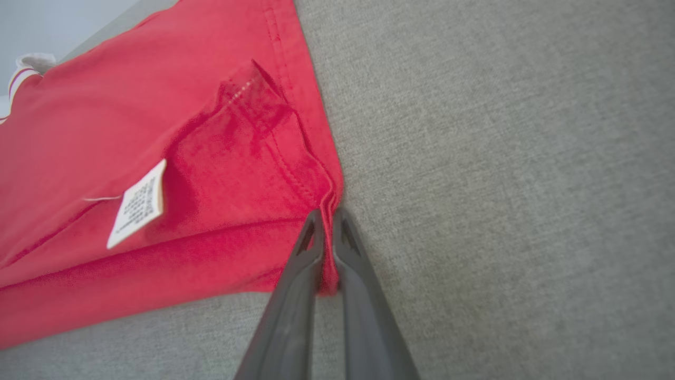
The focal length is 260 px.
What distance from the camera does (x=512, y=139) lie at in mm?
87

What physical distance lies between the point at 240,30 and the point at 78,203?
13.8cm

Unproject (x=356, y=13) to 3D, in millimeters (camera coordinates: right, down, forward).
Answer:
(10, -99, 130)

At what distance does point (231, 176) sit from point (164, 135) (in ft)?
0.158

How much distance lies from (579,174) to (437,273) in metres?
0.053

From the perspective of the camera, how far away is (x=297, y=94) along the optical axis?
12.1 cm

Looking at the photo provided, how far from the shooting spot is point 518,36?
9.9cm

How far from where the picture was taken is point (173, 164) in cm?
12.4

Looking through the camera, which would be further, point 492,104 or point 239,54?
point 239,54

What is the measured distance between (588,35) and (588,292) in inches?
3.66

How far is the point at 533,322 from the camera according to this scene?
0.073 metres

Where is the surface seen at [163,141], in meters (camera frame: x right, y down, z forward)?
(-0.087, -0.034, 0.129)

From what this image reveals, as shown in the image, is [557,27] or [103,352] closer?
[557,27]

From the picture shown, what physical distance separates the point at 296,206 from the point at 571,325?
9.6cm

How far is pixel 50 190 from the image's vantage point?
16.3 centimetres

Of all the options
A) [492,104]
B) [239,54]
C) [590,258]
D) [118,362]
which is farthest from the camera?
[239,54]

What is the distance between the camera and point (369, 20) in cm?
12.5

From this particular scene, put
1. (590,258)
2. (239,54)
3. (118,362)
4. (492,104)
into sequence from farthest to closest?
1. (239,54)
2. (118,362)
3. (492,104)
4. (590,258)

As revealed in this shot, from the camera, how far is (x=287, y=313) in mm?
65

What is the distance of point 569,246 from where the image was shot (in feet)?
0.244

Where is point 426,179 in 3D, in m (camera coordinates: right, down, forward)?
(0.032, -0.011, 0.092)

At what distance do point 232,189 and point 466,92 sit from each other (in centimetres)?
10.4

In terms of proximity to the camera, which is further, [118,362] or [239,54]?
[239,54]
